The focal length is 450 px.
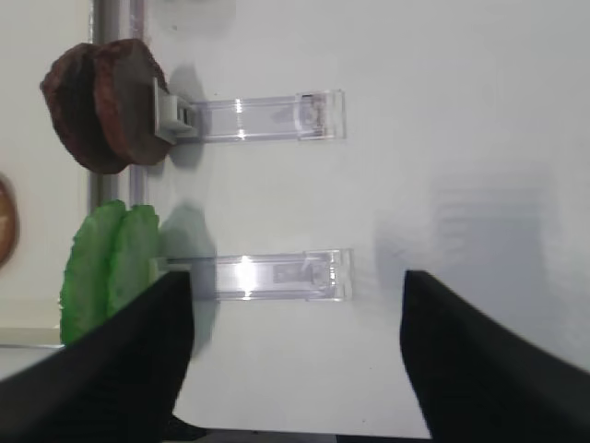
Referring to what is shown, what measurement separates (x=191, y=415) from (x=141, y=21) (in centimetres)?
32.3

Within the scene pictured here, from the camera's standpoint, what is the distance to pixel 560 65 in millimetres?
332

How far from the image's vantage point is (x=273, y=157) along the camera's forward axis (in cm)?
35.7

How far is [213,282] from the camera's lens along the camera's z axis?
355 mm

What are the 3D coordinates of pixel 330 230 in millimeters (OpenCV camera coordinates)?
(25, 18, 346)

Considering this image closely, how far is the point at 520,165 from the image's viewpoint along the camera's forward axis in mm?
330

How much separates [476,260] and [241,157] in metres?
0.194

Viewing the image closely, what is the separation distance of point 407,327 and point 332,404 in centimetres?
24.9

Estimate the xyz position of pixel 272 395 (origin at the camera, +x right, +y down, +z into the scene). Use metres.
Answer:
(-0.019, 0.143, 0.343)

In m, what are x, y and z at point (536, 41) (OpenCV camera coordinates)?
(0.176, -0.123, 0.336)

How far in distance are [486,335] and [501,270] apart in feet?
0.875

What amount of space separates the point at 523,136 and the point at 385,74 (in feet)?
0.363

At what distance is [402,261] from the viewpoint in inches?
13.24

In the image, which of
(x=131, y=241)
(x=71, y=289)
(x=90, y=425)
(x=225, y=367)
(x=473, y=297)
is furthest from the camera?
(x=225, y=367)

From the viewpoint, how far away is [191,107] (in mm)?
355

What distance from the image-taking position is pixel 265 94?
1.186 feet

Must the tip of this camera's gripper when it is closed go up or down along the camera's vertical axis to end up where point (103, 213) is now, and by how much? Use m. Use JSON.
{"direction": "up", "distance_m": 0.021}

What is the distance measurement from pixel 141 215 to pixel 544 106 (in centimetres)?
29.7

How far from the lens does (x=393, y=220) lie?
0.340 metres

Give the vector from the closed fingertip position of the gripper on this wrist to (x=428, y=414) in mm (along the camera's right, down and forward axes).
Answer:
(30, 22, -19)

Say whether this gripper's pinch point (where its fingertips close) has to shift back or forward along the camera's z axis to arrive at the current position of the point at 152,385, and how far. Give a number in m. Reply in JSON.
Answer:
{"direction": "back", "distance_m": 0.029}

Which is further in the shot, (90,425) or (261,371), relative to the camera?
(261,371)

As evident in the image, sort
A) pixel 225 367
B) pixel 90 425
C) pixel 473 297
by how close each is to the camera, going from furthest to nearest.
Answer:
pixel 225 367
pixel 473 297
pixel 90 425

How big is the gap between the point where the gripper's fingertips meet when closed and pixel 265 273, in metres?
0.231

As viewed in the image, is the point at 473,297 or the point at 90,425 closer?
the point at 90,425

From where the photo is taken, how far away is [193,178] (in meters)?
0.365

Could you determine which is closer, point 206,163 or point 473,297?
point 473,297
